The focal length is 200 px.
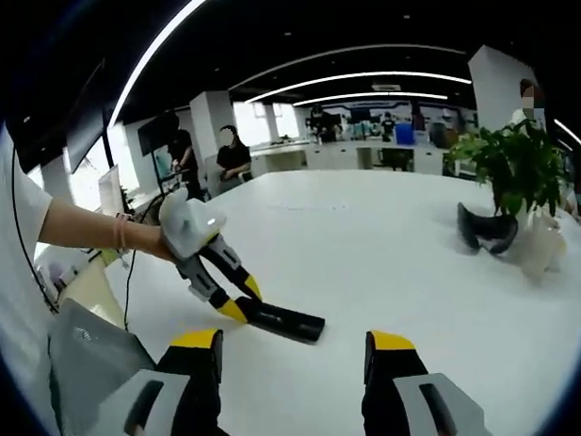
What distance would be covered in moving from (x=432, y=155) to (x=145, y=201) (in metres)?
3.34

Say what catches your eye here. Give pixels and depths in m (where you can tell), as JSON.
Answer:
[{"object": "remote", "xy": [282, 321], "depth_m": 0.246}, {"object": "plant", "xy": [516, 164]}]

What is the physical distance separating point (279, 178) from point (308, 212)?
0.58 metres

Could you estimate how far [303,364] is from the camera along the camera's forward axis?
0.638 ft

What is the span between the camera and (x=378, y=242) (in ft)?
1.32

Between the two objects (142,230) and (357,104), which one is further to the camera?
(357,104)

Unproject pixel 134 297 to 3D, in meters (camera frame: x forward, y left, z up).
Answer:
(0.350, 0.388, -0.185)

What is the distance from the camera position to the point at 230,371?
193 millimetres

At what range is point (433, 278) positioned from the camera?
270 mm

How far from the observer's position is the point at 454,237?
0.35 meters

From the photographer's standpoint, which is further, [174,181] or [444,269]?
[174,181]

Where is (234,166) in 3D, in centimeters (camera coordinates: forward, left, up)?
(215.9, 62.8, 59.8)

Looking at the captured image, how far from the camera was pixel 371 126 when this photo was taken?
385.4 centimetres

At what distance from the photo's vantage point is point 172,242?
209 mm

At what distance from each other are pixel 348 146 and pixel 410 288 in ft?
7.58

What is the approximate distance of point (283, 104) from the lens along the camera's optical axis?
14.867ft

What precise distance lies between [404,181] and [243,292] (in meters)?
0.80

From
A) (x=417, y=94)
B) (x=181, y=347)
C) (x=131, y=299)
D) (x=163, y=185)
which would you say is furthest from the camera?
(x=417, y=94)
